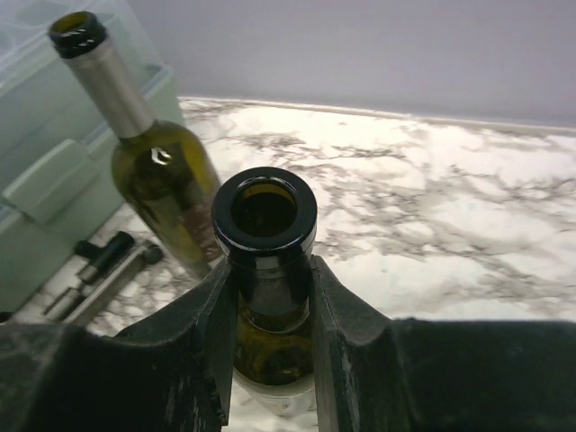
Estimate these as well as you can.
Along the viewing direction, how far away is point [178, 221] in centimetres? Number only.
28.0

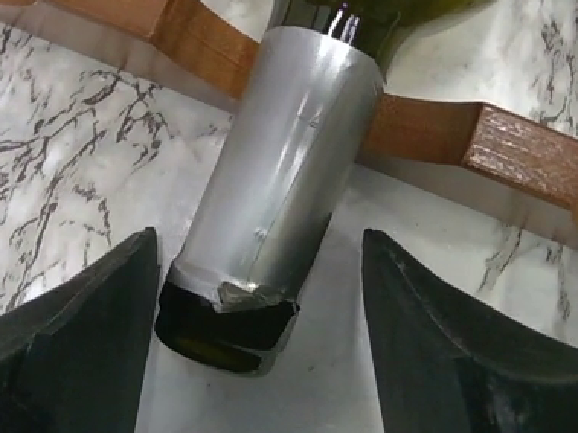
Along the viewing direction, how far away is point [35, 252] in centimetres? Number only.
15.6

